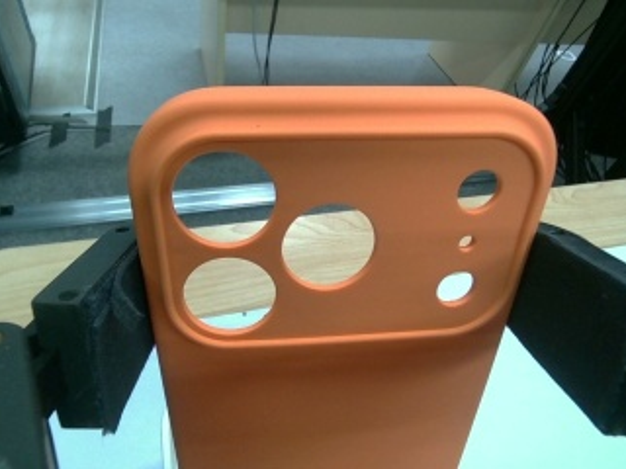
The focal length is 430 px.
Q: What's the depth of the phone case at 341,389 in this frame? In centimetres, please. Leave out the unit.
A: 9
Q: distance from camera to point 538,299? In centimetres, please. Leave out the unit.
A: 8
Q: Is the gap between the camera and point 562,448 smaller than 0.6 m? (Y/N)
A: Y
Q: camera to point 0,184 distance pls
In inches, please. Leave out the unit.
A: 46
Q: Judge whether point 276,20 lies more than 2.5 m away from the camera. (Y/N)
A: N
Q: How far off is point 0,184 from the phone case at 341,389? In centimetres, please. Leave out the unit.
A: 144
